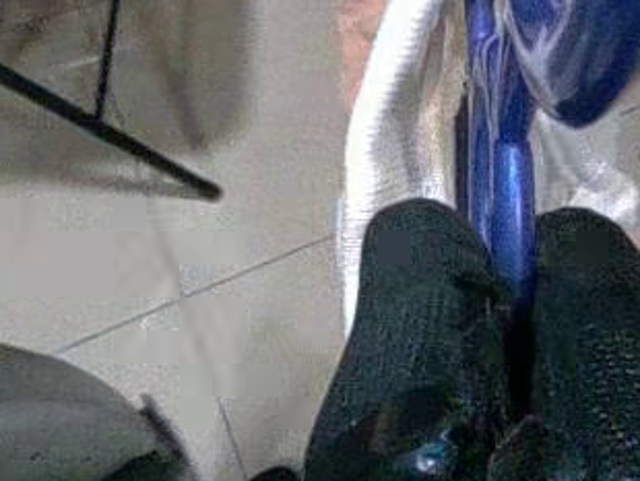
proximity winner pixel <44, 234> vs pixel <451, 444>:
pixel <451, 444>
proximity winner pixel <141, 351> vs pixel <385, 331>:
pixel <385, 331>
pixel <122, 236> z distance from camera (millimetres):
1090
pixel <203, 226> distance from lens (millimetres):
1076
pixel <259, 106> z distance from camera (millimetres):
1150
